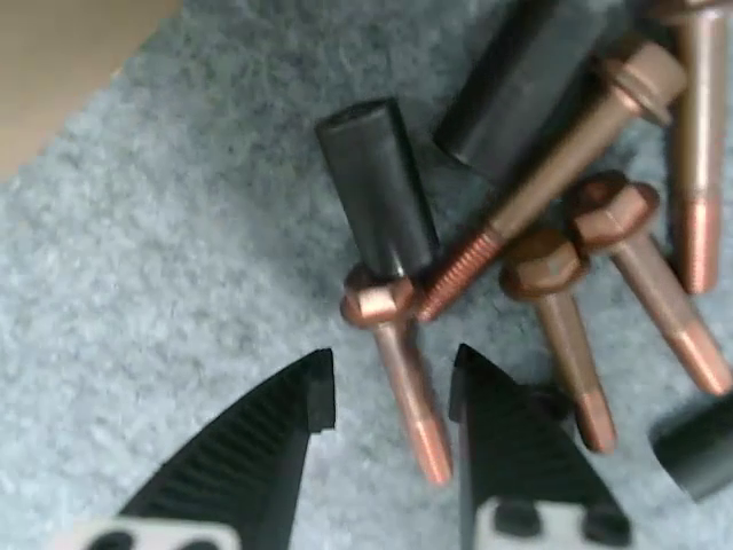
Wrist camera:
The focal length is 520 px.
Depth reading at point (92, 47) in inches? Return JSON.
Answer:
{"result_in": 3.0}
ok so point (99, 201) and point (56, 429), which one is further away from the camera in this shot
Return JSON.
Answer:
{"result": "point (56, 429)"}
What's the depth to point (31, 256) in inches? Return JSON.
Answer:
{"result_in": 5.0}
